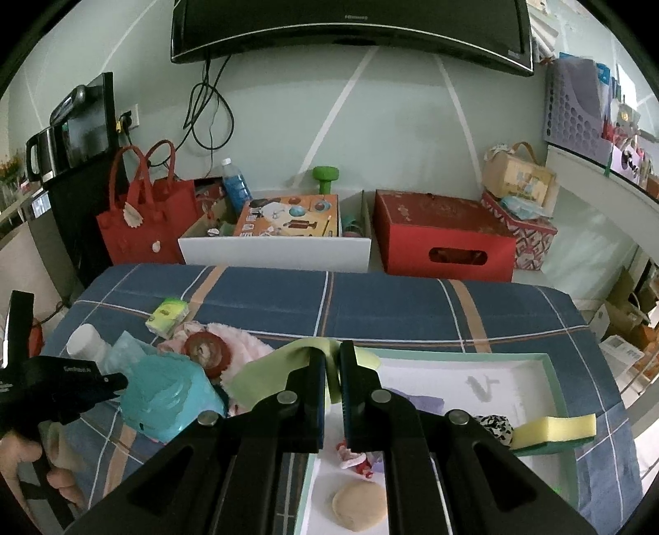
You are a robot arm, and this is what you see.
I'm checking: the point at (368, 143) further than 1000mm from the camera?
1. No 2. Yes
1
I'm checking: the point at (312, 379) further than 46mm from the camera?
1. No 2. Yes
2
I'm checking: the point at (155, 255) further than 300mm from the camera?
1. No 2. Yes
2
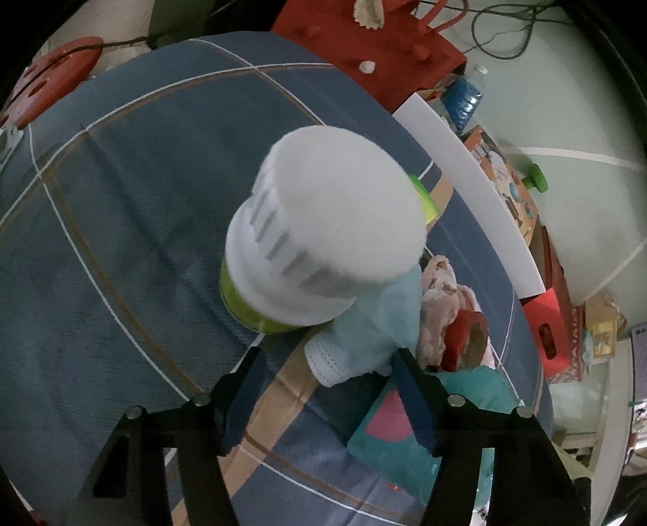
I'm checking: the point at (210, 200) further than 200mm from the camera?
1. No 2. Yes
1
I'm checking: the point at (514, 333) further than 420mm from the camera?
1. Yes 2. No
2
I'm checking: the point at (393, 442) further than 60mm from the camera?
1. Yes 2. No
1
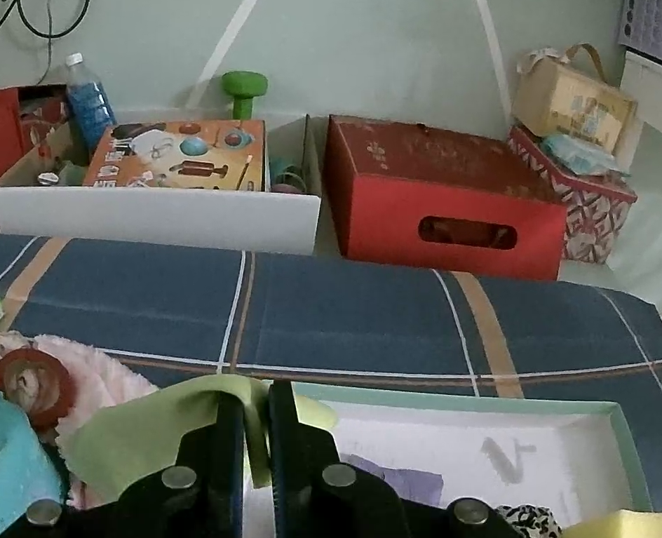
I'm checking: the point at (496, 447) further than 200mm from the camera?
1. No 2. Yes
2
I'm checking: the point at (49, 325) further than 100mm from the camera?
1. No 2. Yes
2
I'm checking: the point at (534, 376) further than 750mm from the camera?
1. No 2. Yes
1
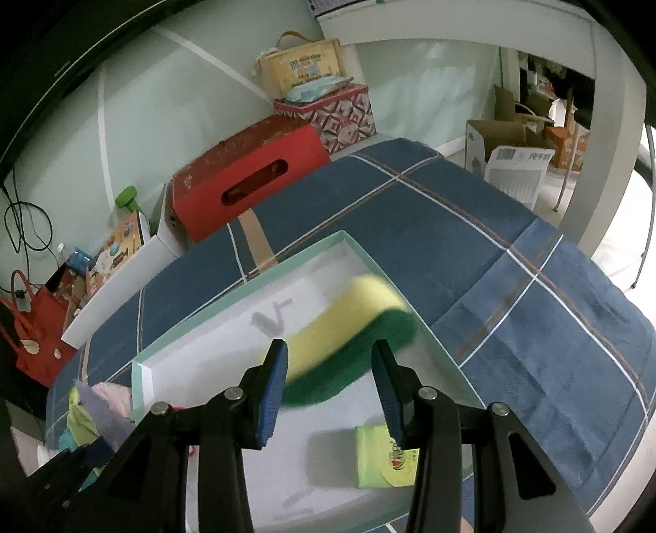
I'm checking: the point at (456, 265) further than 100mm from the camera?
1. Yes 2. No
1
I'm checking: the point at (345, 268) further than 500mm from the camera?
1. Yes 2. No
2
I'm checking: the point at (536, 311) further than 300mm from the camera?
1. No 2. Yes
1
